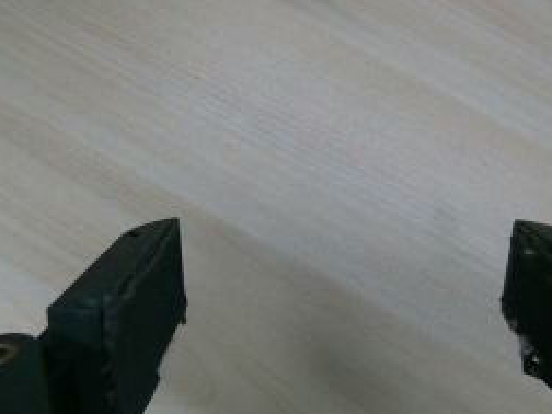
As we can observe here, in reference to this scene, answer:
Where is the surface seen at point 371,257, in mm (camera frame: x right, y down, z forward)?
(31, 16, 152)

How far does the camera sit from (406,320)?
0.146 m

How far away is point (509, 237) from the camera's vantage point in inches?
6.12

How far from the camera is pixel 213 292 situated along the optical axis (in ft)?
0.483

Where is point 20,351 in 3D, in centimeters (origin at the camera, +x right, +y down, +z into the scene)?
(-3.4, 1.9, 6.5)

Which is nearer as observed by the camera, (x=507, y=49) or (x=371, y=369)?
(x=371, y=369)

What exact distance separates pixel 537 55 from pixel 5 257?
19.9cm

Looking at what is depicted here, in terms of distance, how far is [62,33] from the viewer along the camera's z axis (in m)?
0.173

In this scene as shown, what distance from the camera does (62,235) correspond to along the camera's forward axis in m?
0.151

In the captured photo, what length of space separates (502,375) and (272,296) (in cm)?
7.5

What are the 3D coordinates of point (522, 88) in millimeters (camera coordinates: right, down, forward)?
(92, -44, 173)

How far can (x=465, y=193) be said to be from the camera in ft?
0.524

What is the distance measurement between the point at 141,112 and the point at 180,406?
0.312 ft

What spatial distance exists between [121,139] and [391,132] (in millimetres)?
92

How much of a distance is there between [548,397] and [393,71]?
0.121 m

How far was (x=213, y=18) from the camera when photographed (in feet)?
0.582

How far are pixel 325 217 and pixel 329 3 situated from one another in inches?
3.35

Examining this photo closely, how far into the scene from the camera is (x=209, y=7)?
0.586ft

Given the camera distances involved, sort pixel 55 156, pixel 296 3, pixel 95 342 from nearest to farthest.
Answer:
pixel 95 342 < pixel 55 156 < pixel 296 3

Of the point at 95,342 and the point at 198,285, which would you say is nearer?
the point at 95,342

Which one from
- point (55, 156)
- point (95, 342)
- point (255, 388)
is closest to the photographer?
point (95, 342)

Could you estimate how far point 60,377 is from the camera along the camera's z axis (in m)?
0.066

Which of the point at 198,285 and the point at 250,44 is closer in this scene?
the point at 198,285
